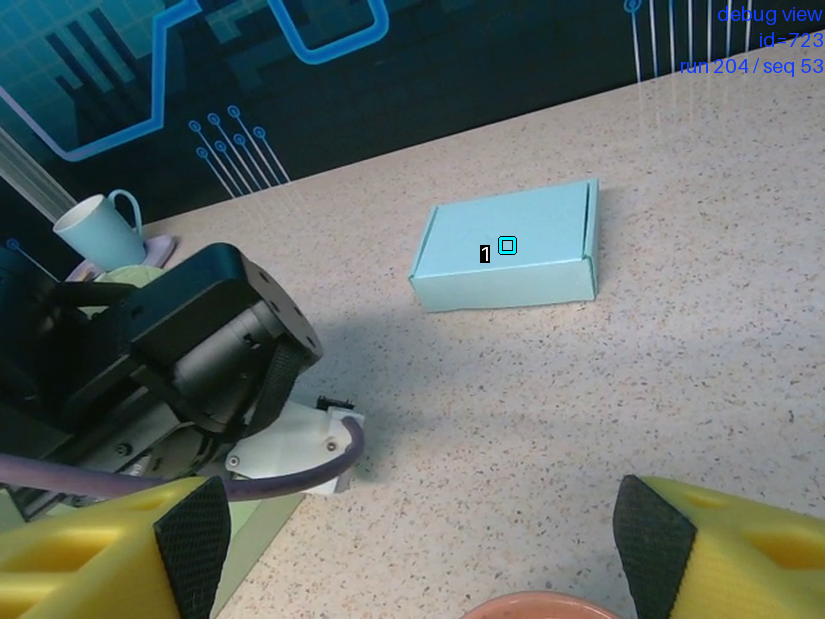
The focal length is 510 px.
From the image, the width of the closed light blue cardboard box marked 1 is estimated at 15.3cm.
